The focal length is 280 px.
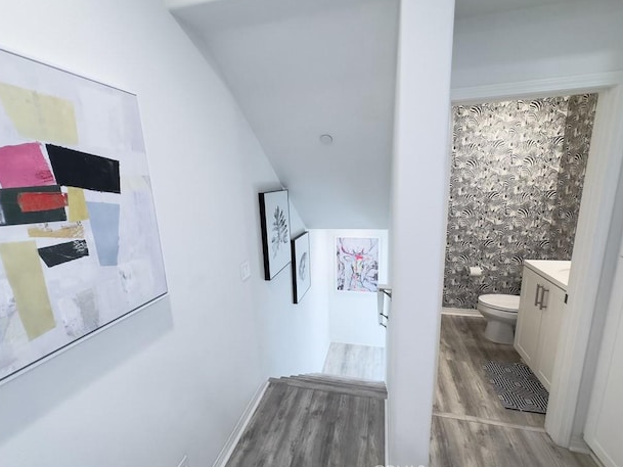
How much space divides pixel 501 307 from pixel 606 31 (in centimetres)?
232

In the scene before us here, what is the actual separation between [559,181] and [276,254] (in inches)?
121

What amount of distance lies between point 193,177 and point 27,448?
107 cm

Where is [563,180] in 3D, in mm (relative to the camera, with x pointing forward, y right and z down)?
(2956, 2656, -560)

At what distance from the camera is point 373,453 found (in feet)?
5.50

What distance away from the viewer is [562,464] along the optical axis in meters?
1.56

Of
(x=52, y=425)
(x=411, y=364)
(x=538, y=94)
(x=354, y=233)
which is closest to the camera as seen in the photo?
(x=52, y=425)

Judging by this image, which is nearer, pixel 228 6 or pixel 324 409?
pixel 228 6

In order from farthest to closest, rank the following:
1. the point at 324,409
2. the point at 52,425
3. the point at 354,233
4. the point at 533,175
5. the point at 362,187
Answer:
the point at 354,233 > the point at 533,175 > the point at 362,187 > the point at 324,409 > the point at 52,425

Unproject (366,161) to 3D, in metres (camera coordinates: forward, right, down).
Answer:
(2.15, 0.42, -0.55)

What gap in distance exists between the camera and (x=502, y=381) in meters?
2.27

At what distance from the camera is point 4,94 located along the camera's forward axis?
68cm

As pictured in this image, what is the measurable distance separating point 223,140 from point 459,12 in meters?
1.33

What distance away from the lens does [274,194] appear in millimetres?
2231

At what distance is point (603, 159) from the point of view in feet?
4.53

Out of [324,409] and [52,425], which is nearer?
[52,425]

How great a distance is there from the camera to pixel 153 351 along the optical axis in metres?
1.15

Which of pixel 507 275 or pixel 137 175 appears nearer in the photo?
pixel 137 175

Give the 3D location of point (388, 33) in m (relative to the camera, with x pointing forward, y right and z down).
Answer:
(1.33, 0.36, -0.95)

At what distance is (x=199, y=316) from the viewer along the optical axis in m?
1.43

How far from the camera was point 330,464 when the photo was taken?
1620 millimetres

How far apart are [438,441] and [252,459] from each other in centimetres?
115

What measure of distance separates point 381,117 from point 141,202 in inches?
56.2
